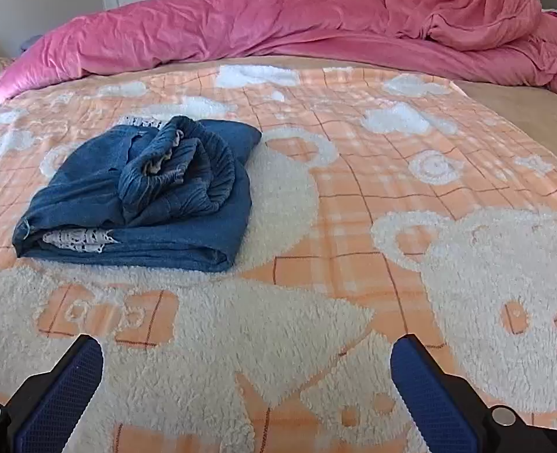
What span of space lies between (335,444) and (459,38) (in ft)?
2.77

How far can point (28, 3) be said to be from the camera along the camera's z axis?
170.9cm

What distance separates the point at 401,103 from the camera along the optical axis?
47.8 cm

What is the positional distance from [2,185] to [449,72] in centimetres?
88.6

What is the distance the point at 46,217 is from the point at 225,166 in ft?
0.51

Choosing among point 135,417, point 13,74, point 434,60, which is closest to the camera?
point 135,417

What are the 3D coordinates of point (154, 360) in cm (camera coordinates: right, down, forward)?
(-6.9, 7.7, 18.5)

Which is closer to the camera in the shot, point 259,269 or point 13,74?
point 259,269

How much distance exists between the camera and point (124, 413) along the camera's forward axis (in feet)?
0.53

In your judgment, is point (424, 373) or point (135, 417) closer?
point (424, 373)

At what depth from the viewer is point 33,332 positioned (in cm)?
19.6

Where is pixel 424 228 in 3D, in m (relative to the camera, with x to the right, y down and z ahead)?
(0.117, 0.001, 0.271)

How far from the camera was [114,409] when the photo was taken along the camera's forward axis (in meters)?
0.16

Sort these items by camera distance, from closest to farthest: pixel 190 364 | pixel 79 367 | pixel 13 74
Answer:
1. pixel 79 367
2. pixel 190 364
3. pixel 13 74

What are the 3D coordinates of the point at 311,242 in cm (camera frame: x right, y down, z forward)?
(2.4, 1.1, 26.5)

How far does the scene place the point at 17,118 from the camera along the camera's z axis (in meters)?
0.57

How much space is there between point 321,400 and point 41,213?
22.6cm

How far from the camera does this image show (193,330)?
201mm

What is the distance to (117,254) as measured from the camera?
24.6 centimetres

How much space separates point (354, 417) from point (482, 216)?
0.704 ft

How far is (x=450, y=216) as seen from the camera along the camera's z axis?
11.16 inches

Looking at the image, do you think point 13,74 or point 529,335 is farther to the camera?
point 13,74

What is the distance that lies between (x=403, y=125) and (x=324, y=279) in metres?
0.30
